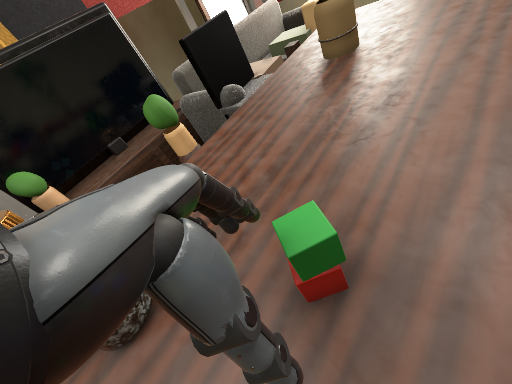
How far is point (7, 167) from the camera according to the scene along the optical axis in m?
1.472

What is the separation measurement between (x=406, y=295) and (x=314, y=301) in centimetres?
9.4

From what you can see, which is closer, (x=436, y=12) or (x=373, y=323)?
(x=373, y=323)

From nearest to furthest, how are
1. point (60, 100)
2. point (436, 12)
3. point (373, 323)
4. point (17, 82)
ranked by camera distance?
point (373, 323)
point (436, 12)
point (17, 82)
point (60, 100)

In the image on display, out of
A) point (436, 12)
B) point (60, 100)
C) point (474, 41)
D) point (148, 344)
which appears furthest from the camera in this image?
point (60, 100)

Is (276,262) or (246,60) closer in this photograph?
(276,262)

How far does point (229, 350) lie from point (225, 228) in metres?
0.119

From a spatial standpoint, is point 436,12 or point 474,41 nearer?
point 474,41

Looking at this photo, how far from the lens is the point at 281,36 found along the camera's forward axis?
7.738 feet

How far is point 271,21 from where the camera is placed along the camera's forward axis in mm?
2478

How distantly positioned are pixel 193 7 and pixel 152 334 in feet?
14.988

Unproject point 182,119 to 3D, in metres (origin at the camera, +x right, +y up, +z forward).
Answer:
(-0.607, 0.598, 1.976)

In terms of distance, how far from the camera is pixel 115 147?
1.871 meters

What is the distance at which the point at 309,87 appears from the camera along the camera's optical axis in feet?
2.232

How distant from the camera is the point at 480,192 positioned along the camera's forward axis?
28.3 centimetres

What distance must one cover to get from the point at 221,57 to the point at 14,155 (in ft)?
4.703

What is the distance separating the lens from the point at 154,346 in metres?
0.323

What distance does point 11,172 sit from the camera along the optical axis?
4.881ft

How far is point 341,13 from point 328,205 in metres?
0.610

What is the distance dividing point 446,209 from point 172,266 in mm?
328

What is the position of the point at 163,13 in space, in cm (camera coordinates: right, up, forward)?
(-129.5, 249.9, 335.1)

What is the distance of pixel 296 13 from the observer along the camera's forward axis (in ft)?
8.158

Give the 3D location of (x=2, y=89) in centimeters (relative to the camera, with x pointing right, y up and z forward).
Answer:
(-149.2, 60.3, 140.9)
